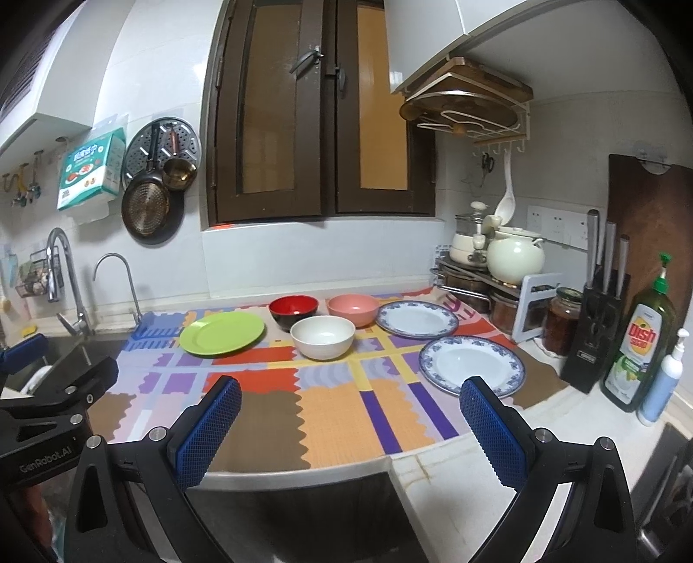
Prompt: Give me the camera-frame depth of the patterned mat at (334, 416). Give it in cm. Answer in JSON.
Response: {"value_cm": 37.8}

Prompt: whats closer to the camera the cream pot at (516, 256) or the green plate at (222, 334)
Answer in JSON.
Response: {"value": "cream pot"}

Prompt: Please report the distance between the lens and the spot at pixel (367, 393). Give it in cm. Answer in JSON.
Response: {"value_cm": 42.7}

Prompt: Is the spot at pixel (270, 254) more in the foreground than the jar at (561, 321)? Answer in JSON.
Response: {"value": false}

